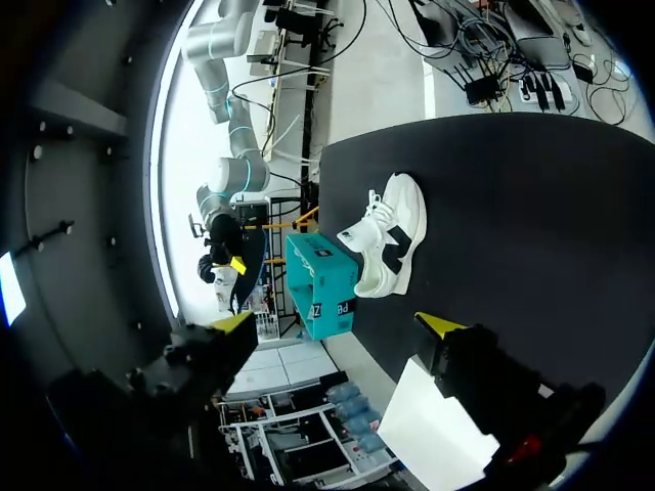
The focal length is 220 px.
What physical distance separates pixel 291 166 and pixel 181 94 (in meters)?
2.362

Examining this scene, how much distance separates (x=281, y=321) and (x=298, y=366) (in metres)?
1.105

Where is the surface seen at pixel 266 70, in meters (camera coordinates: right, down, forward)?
(-1.132, -2.787, 2.623)

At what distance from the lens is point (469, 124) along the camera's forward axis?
29.0cm

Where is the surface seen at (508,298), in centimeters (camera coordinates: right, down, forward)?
(28.1, 9.7, 25.6)

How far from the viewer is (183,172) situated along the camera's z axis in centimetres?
259.4

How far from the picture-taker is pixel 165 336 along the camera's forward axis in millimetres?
2760

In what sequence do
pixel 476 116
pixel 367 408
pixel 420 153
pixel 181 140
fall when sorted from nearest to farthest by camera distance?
pixel 476 116 → pixel 420 153 → pixel 367 408 → pixel 181 140

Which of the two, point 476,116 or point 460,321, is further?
point 460,321

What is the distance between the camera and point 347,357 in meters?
2.604

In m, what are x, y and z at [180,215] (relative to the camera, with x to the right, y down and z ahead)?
(-2.425, -0.361, 2.741)

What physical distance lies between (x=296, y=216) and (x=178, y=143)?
7.779 ft

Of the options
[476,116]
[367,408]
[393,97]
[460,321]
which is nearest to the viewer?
[476,116]

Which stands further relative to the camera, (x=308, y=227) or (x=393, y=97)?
(x=308, y=227)

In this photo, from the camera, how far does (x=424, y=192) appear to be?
0.423m

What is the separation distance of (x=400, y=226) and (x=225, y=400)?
347.0 cm

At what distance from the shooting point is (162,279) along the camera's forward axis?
2464 mm

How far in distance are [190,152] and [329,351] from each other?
388.1 centimetres

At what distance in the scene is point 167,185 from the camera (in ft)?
8.262

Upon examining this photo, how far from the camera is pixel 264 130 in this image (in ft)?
9.883

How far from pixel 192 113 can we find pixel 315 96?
2.045m

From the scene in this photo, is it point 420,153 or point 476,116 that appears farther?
point 420,153

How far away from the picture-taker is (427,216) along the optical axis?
422 mm
